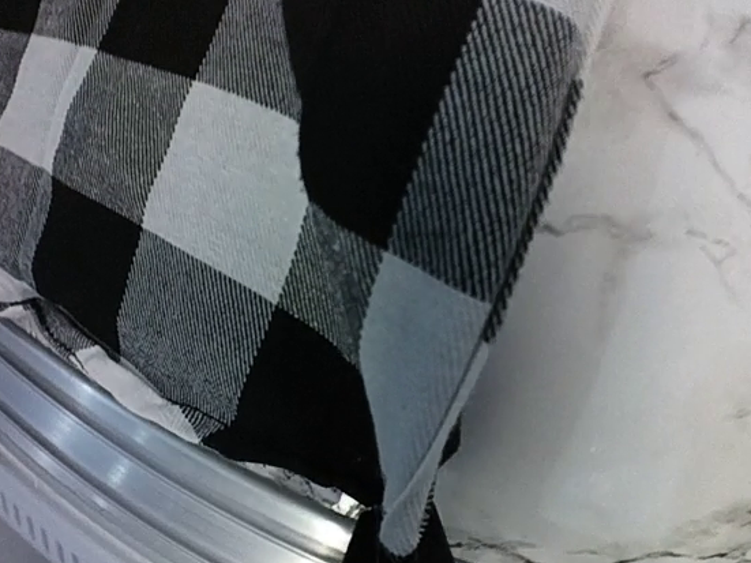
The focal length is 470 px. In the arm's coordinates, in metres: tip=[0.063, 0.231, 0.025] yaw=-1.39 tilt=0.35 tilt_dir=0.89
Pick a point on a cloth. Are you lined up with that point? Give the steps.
Cloth: at (266, 181)
Spot straight below the gripper: (398, 484)
Error right in the picture ≈ -0.026 m
Error up in the picture ≈ 0.074 m
Picture right, in the arm's axes = (cos(yaw), sin(yaw)) = (cos(-1.39), sin(-1.39)) = (0.180, -0.984)
Picture up, in the arm's axes = (-sin(yaw), cos(yaw)) = (0.984, 0.180)
Move = error right × picture right + error up × picture up = -0.026 × (0.180, -0.984) + 0.074 × (0.984, 0.180) = (0.068, 0.039) m
New position = tip + move = (0.063, 0.231) + (0.068, 0.039) = (0.131, 0.270) m
Length of the move = √(0.068² + 0.039²) = 0.078 m
Lined up (within 0.02 m)? 0.078 ≥ 0.02, so no
